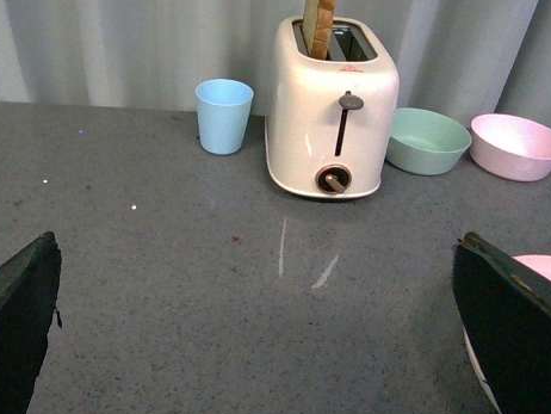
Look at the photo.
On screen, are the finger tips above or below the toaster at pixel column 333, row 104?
The finger tips appear below the toaster at pixel column 333, row 104 in the camera image.
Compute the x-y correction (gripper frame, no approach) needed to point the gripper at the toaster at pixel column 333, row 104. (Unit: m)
The alignment correction needed for the toaster at pixel column 333, row 104 in the gripper's own frame is 0.119 meters right and 0.138 meters down.
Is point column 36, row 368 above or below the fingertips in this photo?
In the photo, point column 36, row 368 is below the fingertips.
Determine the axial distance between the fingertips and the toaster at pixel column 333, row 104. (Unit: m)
About 0.378 meters, forward only.
